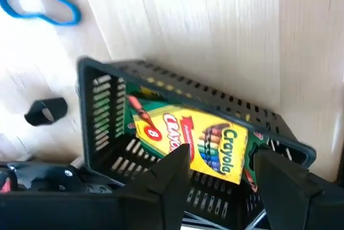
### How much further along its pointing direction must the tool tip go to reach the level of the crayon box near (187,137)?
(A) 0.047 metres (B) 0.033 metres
(A) 0.047 metres

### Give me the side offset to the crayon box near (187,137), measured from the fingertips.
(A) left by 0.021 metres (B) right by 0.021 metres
(A) left by 0.021 metres

